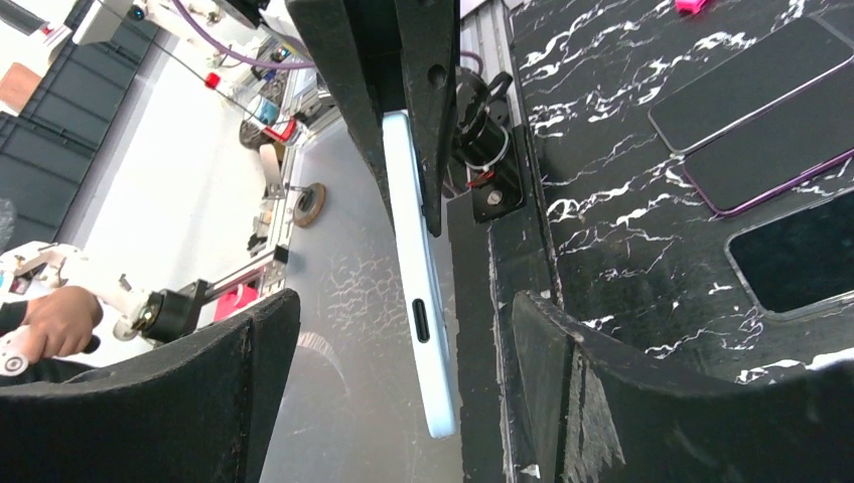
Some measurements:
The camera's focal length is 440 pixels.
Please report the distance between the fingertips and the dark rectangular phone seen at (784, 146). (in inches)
15
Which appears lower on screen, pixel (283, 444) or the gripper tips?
pixel (283, 444)
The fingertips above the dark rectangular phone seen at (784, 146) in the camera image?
no
